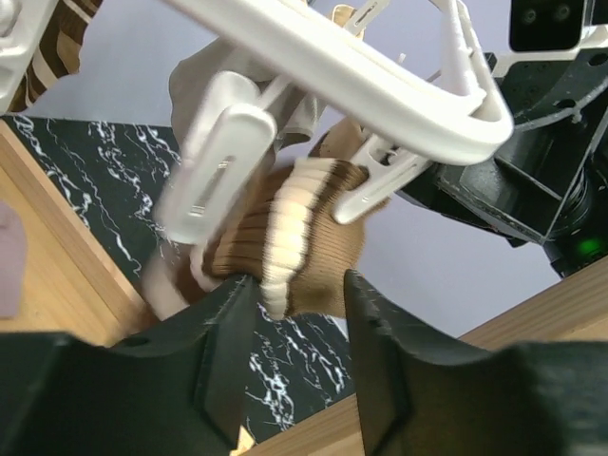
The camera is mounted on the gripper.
what is distance between the brown-and-cream striped sock at pixel (309, 233) and the clip peg at pixel (380, 185)
No need to be exact.
Answer: 4 cm
Depth-wise, how much farther is the point at (483, 314) than the brown-and-cream striped sock at pixel (309, 233)? No need to be exact.
Answer: 59 cm
distance from camera to the clip peg at pixel (380, 185)? No need to be exact.
Answer: 16 cm
For this image, determine the depth of the point at (515, 43). No need to be exact.
Answer: 23 cm
What distance is the point at (332, 113) from the camera at? No need to be exact.
Answer: 82 cm
How far from the point at (109, 428) is the point at (332, 113)? No need to be exact.
Answer: 83 cm
Give me the range from the camera to the point at (396, 441). No need to be exact.
Answer: 7 cm
